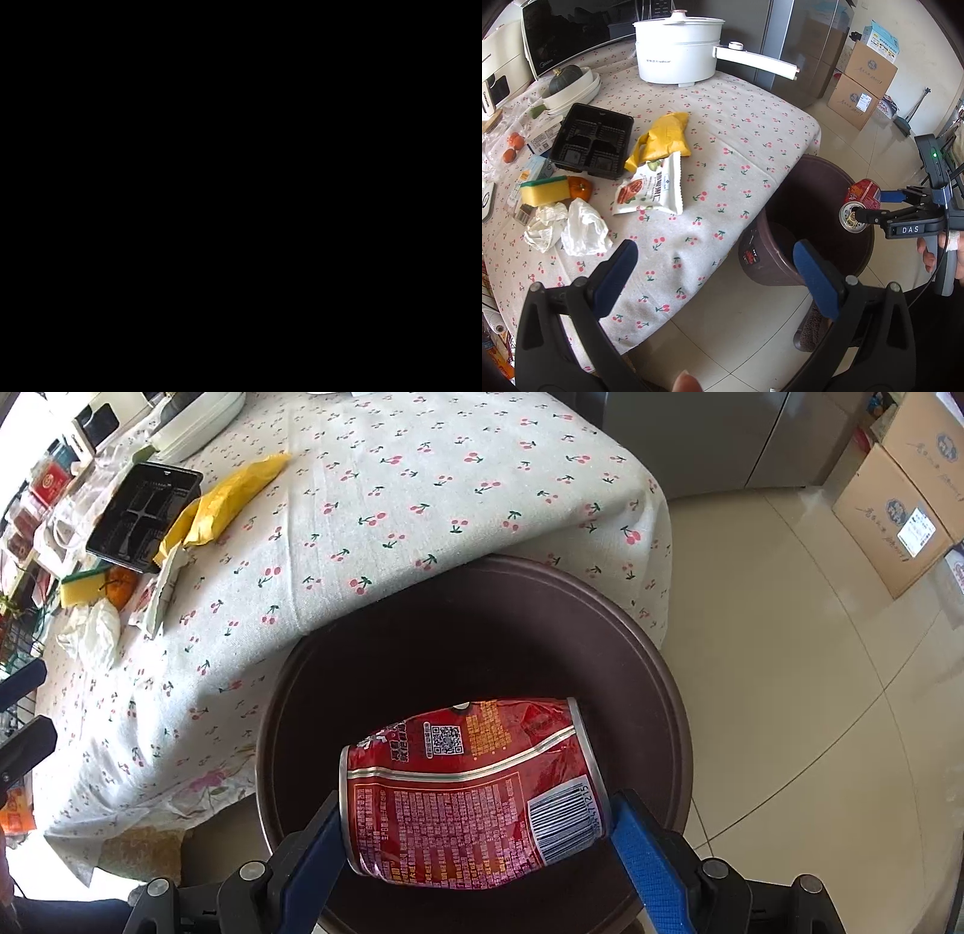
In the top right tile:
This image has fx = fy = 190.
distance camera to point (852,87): 85 cm
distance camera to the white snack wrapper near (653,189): 22 cm
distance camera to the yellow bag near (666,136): 26 cm
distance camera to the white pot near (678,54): 33 cm
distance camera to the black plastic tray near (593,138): 22 cm
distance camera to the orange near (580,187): 21 cm
